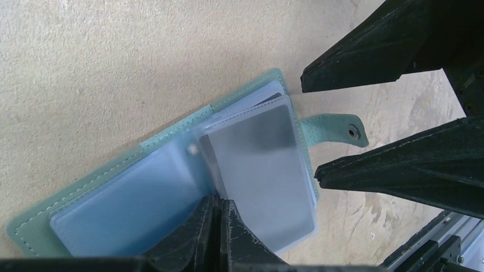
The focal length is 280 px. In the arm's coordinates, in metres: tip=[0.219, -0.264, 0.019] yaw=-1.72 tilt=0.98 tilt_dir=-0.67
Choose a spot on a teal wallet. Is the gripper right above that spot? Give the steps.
Teal wallet: pixel (326, 127)
Going straight down, the gripper lands at: (207, 200)
Error right in the picture ≈ 0.080 m
Error up in the picture ≈ 0.044 m
Picture right, in the arm's axes = (cos(yaw), sin(yaw)) = (cos(-1.72), sin(-1.72)) = (-0.149, -0.989)
Picture up, in the arm's axes = (-sin(yaw), cos(yaw)) = (0.989, -0.149)
Move = error right × picture right + error up × picture up = 0.080 × (-0.149, -0.989) + 0.044 × (0.989, -0.149) = (0.032, -0.086) m
Goal = tip + move = (0.219, -0.264) + (0.032, -0.086) = (0.251, -0.350) m
Length of the move = √(0.032² + (-0.086)²) = 0.092 m
Lined up (within 0.02 m)? 0.092 ≥ 0.02, so no
